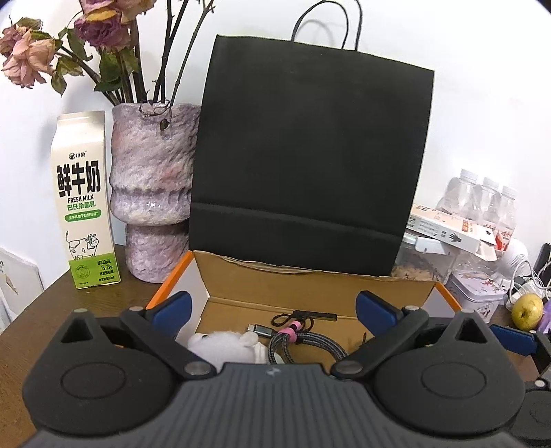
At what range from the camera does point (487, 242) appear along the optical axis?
0.242 metres

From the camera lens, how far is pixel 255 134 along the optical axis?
25.9 centimetres

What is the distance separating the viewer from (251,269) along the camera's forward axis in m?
0.300

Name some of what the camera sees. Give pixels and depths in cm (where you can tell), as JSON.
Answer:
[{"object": "milk carton", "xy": [86, 206], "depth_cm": 25.4}, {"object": "black paper bag", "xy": [310, 165], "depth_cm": 26.6}, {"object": "coiled braided cable", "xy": [310, 340]}, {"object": "open cardboard box", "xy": [310, 286], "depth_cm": 30.4}, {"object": "white plush toy", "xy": [224, 345], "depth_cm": 18.7}]

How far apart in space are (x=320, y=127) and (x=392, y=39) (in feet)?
0.788

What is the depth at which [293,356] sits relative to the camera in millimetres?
253

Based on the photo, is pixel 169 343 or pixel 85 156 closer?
pixel 169 343

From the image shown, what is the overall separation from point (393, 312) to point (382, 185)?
195mm

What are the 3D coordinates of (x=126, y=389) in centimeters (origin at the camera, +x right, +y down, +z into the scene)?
(-3.5, 3.7, 4.4)

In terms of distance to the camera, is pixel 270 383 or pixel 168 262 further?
pixel 168 262

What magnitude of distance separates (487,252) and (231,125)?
0.348 meters

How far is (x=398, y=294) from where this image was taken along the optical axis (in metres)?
0.303

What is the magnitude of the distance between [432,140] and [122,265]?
0.540m

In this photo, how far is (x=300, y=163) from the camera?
266 mm

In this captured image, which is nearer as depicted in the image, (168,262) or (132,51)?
(132,51)

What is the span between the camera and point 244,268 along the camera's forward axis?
300 mm

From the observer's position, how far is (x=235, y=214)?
28.9cm

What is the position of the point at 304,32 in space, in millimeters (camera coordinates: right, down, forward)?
(45, -295, 300)
